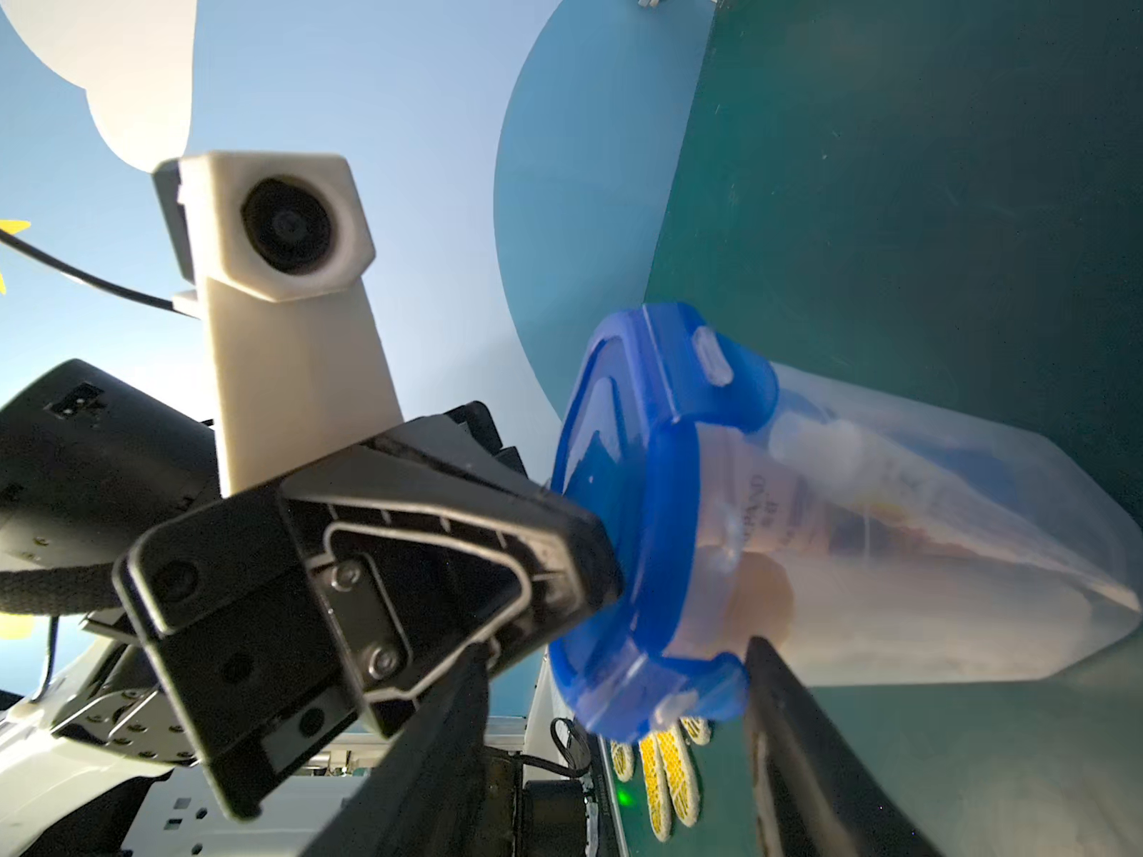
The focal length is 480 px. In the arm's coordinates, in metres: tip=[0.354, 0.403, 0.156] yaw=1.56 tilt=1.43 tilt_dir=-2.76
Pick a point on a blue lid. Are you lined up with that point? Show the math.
Blue lid: pixel (649, 512)
Where the gripper would land, going straight down: (608, 674)
Gap right in the image ≈ 0.028 m
Gap up in the image ≈ 0.019 m
Image right, in the arm's axes = (cos(yaw), sin(yaw)) = (cos(1.56), sin(1.56)) = (0.011, 1.000)
Image up, in the arm's axes = (-sin(yaw), cos(yaw)) = (-1.000, 0.011)
Move = gap right · image right + gap up · image up = 0.028 · (0.011, 1.000) + 0.019 · (-1.000, 0.011) = (-0.019, 0.028) m
New position = tip + move = (0.354, 0.403) + (-0.019, 0.028) = (0.335, 0.431) m
Length of the move = √((-0.019)² + 0.028²) = 0.034 m
Lined up (within 0.02 m)? 0.034 ≥ 0.02, so no
